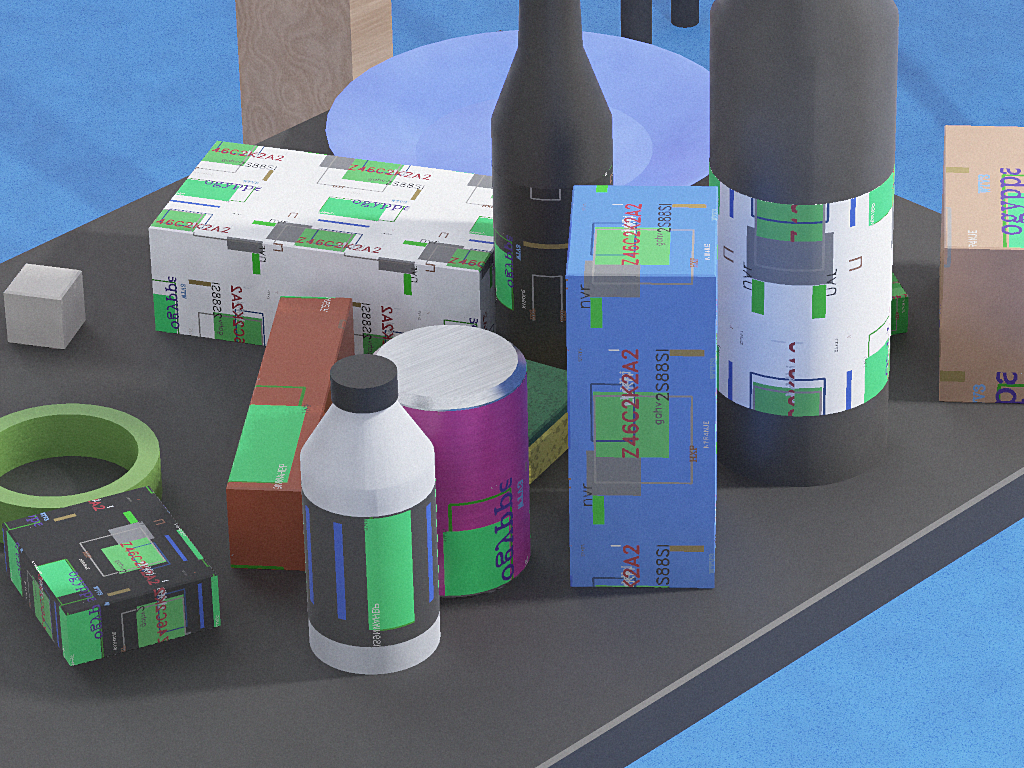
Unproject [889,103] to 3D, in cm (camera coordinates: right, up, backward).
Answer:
(17.6, 13.1, -206.2)

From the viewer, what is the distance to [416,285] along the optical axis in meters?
2.221

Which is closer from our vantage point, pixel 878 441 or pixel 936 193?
pixel 878 441

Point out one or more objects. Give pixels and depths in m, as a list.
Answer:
- box [642,385]: 2.011 m

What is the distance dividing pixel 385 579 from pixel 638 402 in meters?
0.142

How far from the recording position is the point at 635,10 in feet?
12.973

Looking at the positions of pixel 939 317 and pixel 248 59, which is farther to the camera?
pixel 248 59

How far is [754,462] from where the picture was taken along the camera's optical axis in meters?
2.143

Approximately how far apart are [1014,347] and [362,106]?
451mm

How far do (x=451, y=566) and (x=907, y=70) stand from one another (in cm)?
231.2

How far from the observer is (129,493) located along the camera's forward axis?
209.3 cm

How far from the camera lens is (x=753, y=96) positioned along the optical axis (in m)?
2.043

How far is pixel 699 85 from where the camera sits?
8.110 ft

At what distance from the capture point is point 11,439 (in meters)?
2.162

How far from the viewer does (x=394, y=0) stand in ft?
14.587

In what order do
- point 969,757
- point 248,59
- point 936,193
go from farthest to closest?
point 936,193 > point 248,59 > point 969,757

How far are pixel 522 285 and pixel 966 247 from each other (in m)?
0.221

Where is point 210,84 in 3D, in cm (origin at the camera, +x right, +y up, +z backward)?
(-29.2, 29.1, -429.3)
